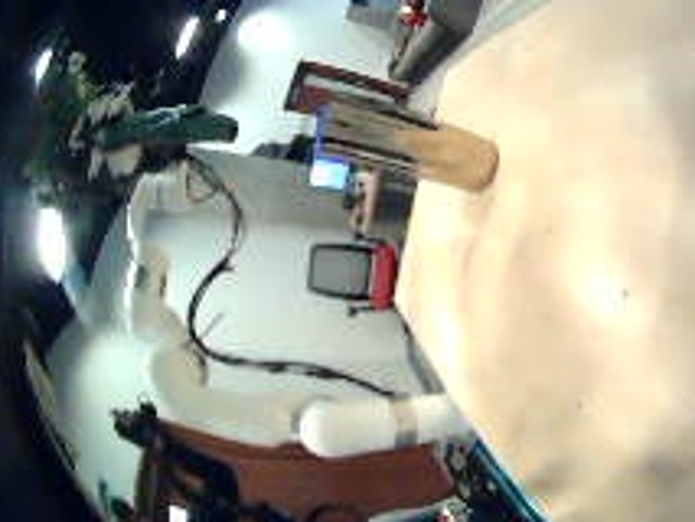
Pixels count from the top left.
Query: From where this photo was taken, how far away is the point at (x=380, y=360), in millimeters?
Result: Close to 2056 millimeters.
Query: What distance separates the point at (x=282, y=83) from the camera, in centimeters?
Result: Somewhere near 314.2 centimeters.
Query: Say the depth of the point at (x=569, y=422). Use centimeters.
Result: Close to 16.1 centimeters.
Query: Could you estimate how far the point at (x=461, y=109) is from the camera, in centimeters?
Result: I'd say 45.9 centimeters.
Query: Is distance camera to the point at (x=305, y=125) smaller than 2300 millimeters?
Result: No.
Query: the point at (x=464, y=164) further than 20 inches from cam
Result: No.
